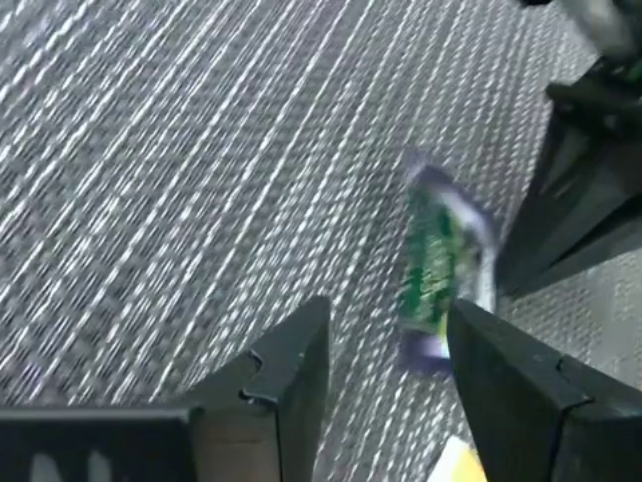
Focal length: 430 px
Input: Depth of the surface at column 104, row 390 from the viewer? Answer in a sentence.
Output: The range from the camera to the surface at column 104, row 390 is 0.096 metres.
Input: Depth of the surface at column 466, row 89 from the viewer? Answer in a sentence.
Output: The range from the camera to the surface at column 466, row 89 is 0.177 metres.
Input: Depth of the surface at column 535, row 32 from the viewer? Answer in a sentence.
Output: The range from the camera to the surface at column 535, row 32 is 0.215 metres.
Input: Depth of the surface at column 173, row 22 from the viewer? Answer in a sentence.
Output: The range from the camera to the surface at column 173, row 22 is 0.113 metres.
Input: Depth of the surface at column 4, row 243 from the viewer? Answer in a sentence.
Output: The range from the camera to the surface at column 4, row 243 is 0.089 metres.
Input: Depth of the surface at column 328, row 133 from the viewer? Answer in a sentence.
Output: The range from the camera to the surface at column 328, row 133 is 0.136 metres.
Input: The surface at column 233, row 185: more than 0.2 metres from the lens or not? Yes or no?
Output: No
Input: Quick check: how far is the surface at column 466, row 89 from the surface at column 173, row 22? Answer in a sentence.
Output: The surface at column 466, row 89 and the surface at column 173, row 22 are 0.117 metres apart.
